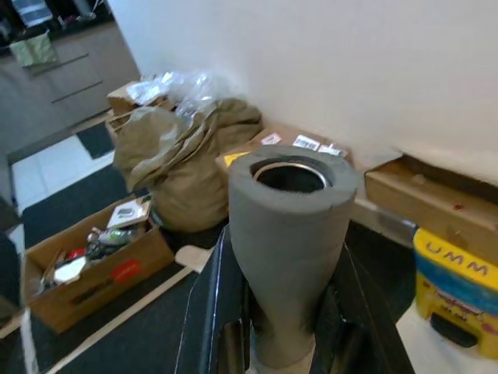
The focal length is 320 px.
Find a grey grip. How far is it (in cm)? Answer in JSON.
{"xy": [285, 273], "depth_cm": 6.5}
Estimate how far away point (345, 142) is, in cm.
96.8
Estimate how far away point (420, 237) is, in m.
0.689
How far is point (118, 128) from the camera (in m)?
1.514
